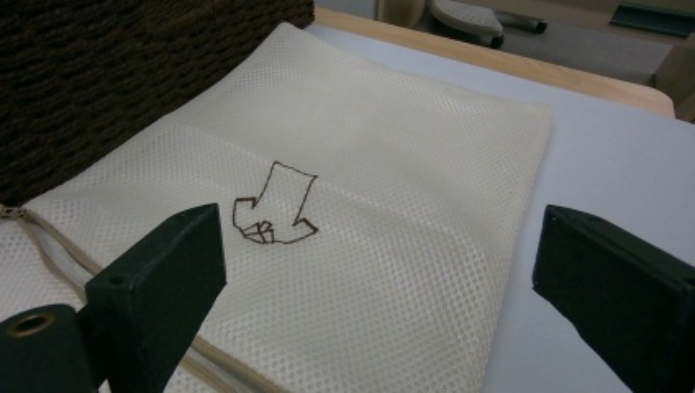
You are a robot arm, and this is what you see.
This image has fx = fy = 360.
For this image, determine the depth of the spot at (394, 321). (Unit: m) 0.187
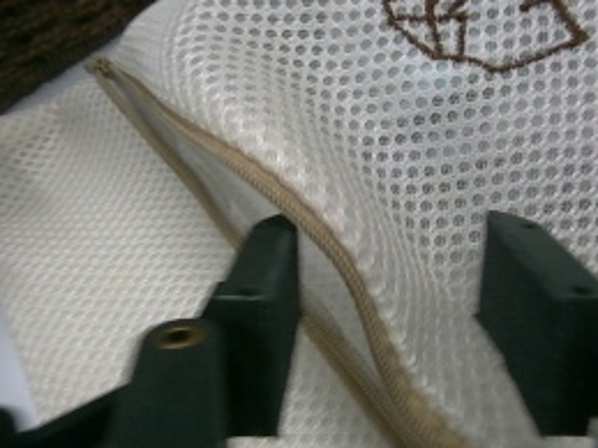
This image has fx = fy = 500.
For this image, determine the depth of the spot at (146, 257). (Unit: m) 0.169
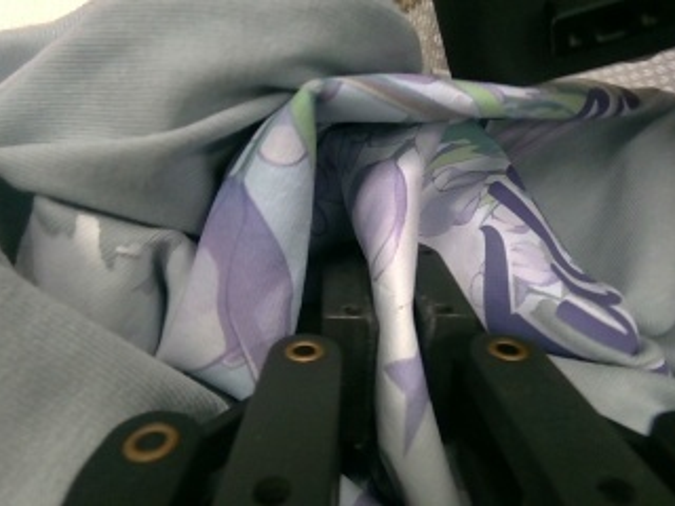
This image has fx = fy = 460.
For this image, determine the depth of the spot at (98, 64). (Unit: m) 0.085
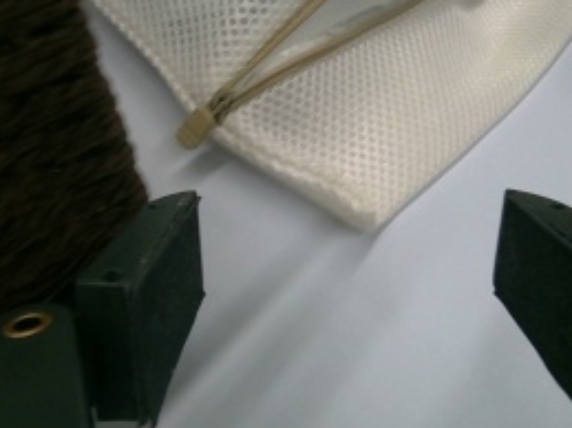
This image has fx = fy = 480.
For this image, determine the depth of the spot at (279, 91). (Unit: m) 0.205
